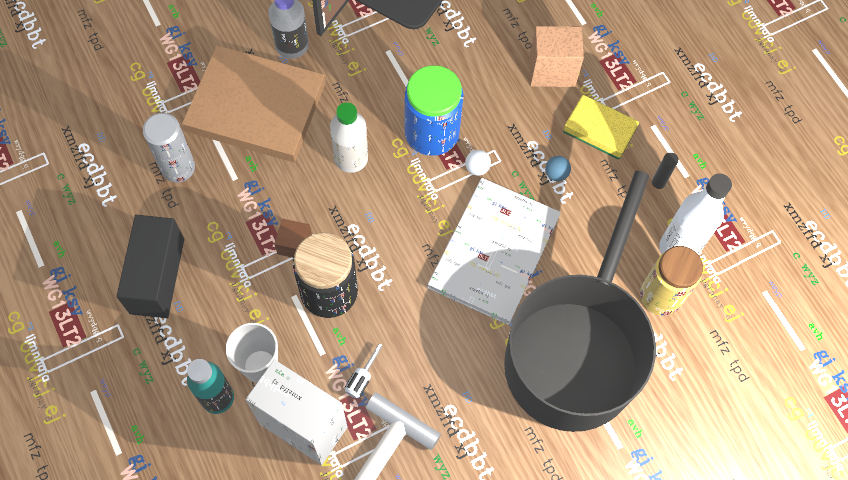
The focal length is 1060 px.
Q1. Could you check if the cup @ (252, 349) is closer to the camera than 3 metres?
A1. yes

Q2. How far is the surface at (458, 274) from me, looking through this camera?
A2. 1.59 metres

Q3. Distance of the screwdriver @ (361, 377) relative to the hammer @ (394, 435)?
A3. 0.10 metres

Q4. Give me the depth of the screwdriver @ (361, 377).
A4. 1.52 metres

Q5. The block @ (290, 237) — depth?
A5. 1.58 metres

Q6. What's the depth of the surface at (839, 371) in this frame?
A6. 1.56 metres

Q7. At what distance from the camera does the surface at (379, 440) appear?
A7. 1.51 metres

